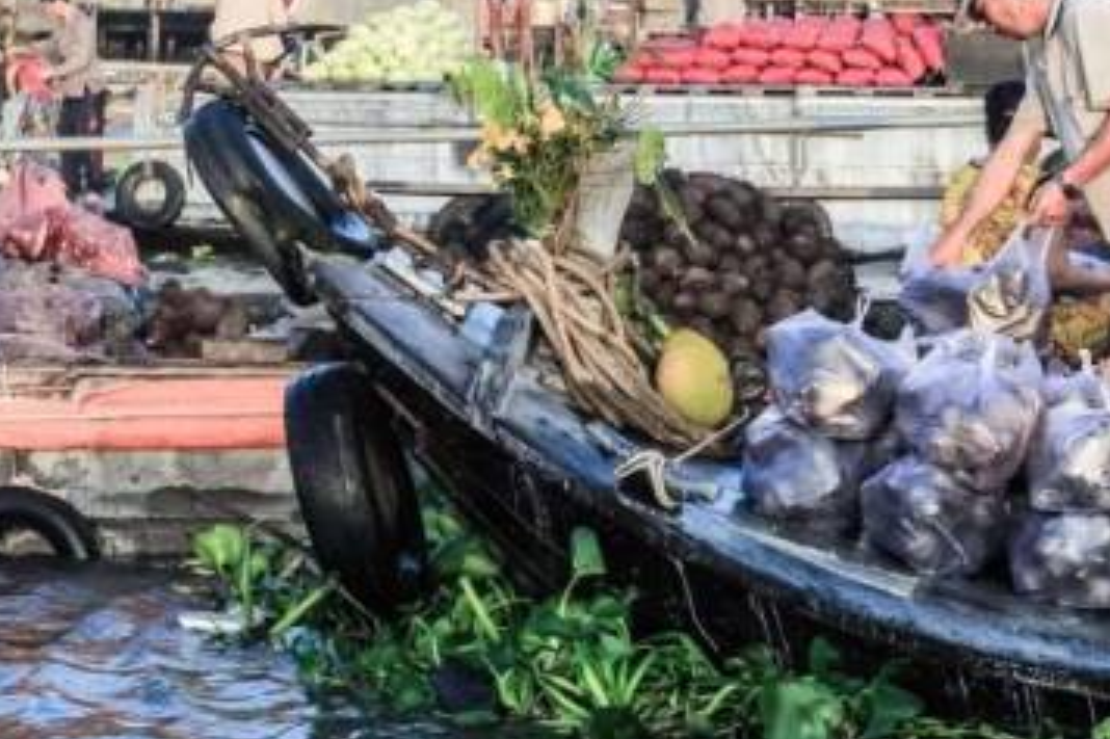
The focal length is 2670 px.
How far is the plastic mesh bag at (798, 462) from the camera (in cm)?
619.9
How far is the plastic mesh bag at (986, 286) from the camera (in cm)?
681.6
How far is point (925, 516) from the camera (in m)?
5.98
